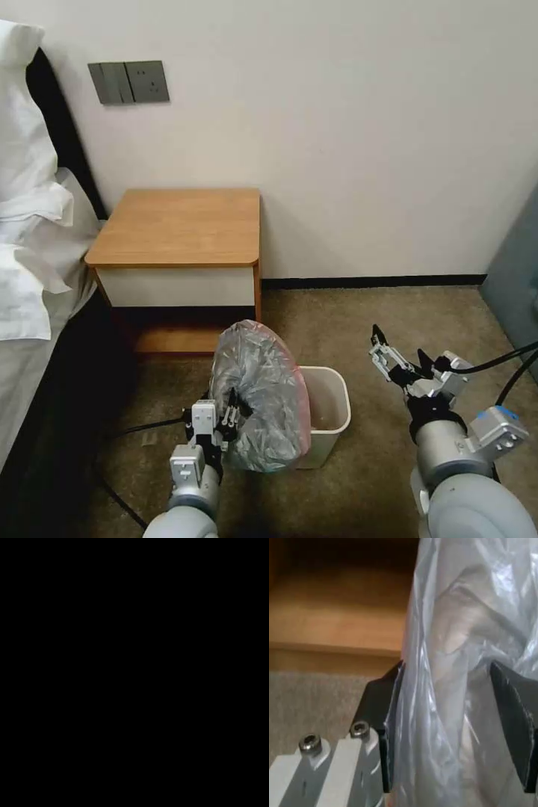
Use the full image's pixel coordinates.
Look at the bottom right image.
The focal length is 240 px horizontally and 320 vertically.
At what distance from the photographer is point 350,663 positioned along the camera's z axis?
0.45 metres

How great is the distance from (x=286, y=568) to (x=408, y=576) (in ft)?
0.83

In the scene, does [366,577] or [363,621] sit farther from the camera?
[366,577]

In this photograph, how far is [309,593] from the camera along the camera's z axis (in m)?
0.49

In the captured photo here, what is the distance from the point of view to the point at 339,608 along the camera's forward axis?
0.46 metres

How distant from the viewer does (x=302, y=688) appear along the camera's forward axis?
458 mm

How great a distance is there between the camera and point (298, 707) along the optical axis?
0.44 m

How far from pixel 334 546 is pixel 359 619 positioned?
0.719 feet

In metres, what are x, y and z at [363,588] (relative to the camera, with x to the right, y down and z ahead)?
(-0.080, -0.125, 0.497)

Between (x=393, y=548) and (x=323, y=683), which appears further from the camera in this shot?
(x=393, y=548)

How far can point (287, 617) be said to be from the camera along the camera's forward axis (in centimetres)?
45.1

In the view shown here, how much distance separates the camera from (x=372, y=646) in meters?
0.41

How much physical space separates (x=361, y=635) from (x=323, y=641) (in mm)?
63

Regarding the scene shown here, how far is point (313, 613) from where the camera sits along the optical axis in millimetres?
457

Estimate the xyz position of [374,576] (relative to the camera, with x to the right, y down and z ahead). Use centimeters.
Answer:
(-5.9, -15.1, 52.2)

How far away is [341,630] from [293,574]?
0.563ft

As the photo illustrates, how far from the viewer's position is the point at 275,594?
48.4 centimetres

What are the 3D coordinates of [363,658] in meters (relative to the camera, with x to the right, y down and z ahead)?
(-0.069, -0.018, 0.435)

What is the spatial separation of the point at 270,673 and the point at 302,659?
0.238ft

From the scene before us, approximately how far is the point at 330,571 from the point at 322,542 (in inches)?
3.93
